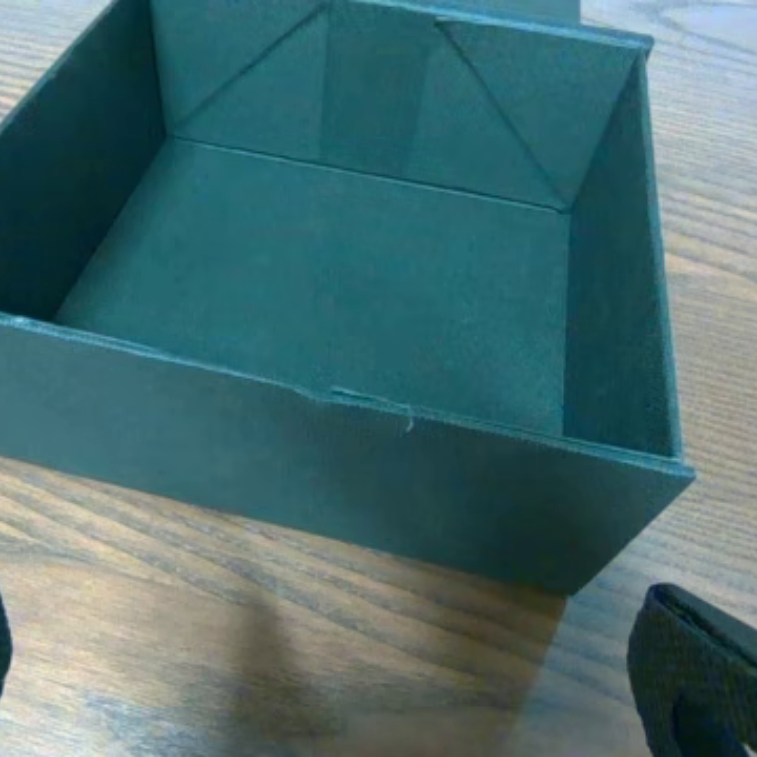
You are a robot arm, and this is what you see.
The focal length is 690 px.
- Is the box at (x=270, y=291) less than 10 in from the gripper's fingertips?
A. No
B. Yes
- B
